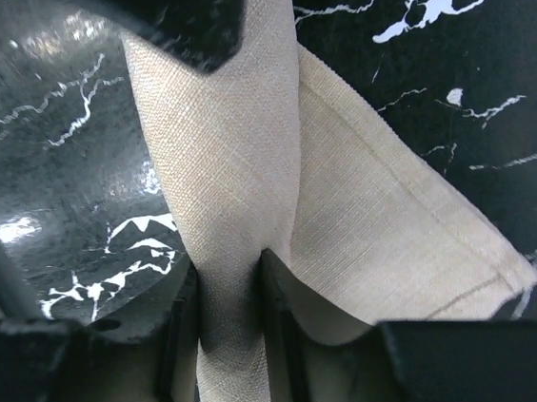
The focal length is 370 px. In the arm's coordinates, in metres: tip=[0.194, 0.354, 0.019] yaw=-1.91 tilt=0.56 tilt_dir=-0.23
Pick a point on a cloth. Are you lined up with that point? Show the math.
Cloth: pixel (273, 158)
Where the gripper would land: (231, 255)
Error right in the image ≈ 0.015 m
Error up in the image ≈ 0.044 m
Image right, in the arm's axes = (cos(yaw), sin(yaw)) = (cos(-1.91), sin(-1.91)) = (-0.333, -0.943)
Image up, in the arm's axes = (-sin(yaw), cos(yaw)) = (0.943, -0.333)
Move = error right × image right + error up × image up = 0.015 × (-0.333, -0.943) + 0.044 × (0.943, -0.333) = (0.036, -0.029) m
Goal = tip + move = (0.194, 0.354) + (0.036, -0.029) = (0.230, 0.325) m
Length of the move = √(0.036² + (-0.029)²) = 0.046 m
Lined up (within 0.02 m)? 0.046 ≥ 0.02, so no
